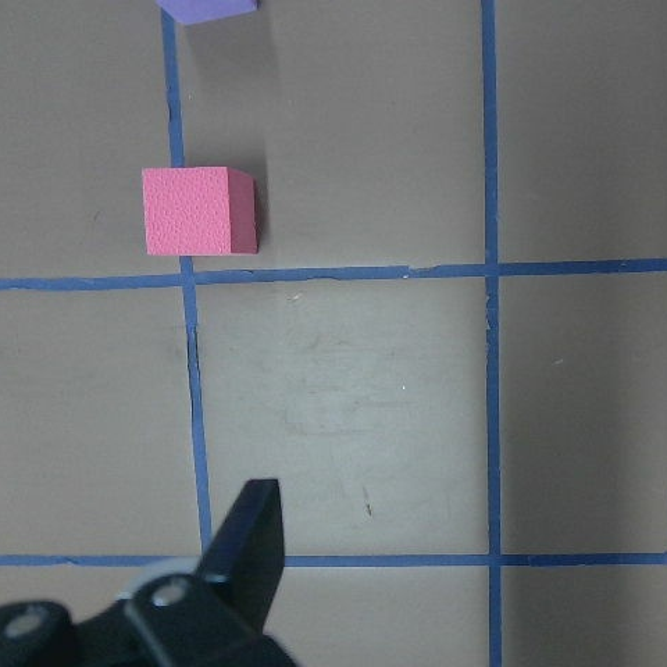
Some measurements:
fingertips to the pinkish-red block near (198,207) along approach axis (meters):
0.303
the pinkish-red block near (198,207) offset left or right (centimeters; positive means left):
17.8
